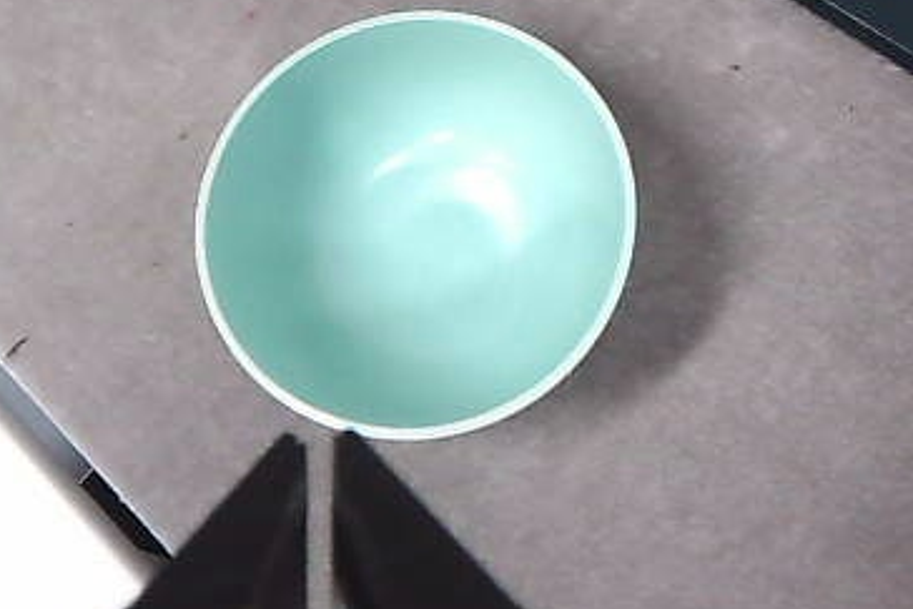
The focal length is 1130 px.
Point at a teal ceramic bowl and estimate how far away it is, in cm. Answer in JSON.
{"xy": [412, 234], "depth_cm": 35.6}
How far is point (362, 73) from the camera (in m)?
0.34
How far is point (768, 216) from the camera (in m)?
0.33
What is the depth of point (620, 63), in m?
0.36
